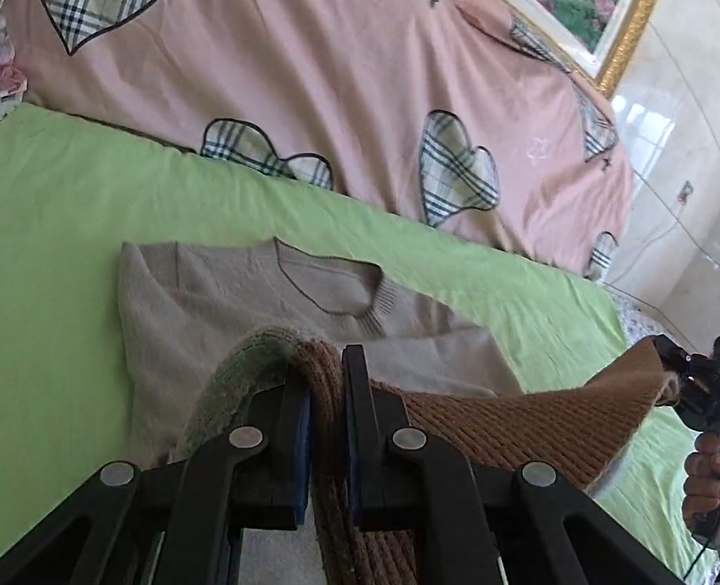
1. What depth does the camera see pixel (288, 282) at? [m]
Approximately 0.429 metres.
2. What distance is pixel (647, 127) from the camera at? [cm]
The depth is 101.7 centimetres.
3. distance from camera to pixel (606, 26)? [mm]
About 777 millimetres from the camera.
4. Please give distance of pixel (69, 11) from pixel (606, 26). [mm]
Roughly 1126 millimetres.
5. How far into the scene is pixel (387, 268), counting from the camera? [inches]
About 22.7 inches.
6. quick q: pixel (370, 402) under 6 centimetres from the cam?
No
